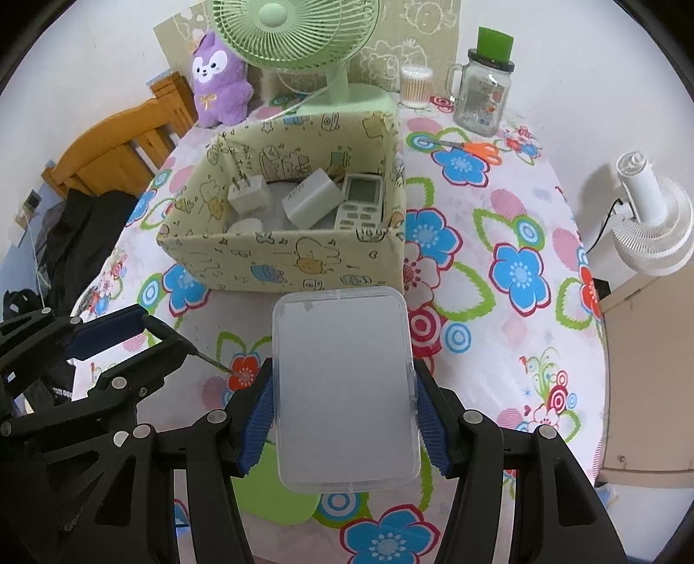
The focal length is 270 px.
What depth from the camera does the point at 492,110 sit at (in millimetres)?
279

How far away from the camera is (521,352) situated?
209 mm

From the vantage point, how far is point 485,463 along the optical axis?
0.05 meters

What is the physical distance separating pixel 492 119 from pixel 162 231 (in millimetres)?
449

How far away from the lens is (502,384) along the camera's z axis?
0.659ft

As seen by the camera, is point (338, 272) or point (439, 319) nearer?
point (338, 272)

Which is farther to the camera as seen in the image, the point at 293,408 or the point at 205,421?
the point at 293,408

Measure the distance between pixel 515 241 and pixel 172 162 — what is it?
576 mm

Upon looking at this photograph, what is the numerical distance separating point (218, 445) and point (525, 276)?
0.969 feet

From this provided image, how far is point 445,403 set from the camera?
0.08 m

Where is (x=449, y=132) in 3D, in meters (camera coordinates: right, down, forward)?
(0.164, -0.257, 0.338)

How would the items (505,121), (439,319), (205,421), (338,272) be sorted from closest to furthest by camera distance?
1. (205,421)
2. (338,272)
3. (439,319)
4. (505,121)

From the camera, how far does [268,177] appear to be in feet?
0.94

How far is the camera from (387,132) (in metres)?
0.21

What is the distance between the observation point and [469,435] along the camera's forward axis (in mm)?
67

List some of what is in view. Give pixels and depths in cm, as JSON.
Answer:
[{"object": "pale yellow cartoon-print fabric box", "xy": [286, 260], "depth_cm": 18.2}, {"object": "white charger block", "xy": [310, 203], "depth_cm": 24.3}, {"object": "white plug adapter", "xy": [250, 193], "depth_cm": 24.4}, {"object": "flowered desk", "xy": [521, 269], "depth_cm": 24.1}, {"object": "white remote control", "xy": [360, 204], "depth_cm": 25.3}]

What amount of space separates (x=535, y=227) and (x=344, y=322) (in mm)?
295

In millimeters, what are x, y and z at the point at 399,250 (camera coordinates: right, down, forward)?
(34, -29, 164)
